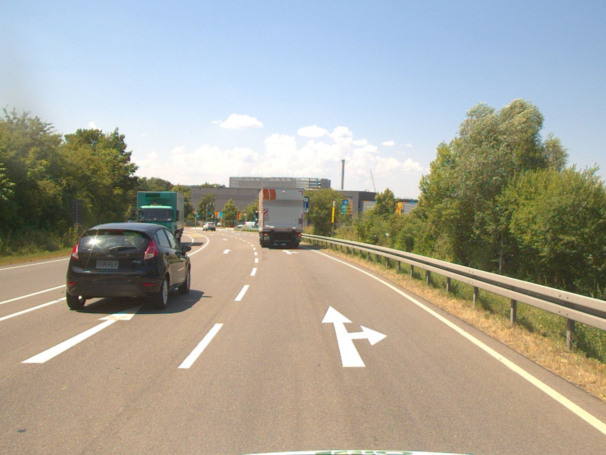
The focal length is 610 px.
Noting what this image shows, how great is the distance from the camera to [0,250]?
25.7 meters

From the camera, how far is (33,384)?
5.90 metres

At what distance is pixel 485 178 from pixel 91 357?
31928mm

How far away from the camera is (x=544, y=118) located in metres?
38.2

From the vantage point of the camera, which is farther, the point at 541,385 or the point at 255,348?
the point at 255,348

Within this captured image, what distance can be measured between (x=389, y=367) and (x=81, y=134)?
63.3 m

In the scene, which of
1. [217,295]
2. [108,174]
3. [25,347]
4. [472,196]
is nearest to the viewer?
[25,347]

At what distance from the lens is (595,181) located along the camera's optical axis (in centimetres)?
3204

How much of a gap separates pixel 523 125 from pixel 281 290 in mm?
26535

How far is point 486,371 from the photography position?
21.5 feet

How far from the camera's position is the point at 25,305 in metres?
11.5

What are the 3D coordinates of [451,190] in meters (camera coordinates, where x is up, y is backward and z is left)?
(2.34, -39.69, -9.74)

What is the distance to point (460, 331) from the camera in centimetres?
894

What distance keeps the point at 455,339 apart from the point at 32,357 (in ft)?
17.4

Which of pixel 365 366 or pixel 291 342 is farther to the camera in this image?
pixel 291 342

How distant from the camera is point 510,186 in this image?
33.5m

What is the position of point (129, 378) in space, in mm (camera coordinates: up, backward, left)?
(-1420, -6125, 1707)

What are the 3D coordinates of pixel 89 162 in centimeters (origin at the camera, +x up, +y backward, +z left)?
(491, -4947, 1697)

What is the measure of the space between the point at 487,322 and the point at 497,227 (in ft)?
87.4

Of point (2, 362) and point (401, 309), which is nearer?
point (2, 362)

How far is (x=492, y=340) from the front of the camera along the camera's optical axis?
8304 mm

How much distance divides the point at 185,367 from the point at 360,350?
218 centimetres

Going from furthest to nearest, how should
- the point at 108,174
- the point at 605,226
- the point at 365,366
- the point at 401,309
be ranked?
the point at 108,174, the point at 605,226, the point at 401,309, the point at 365,366
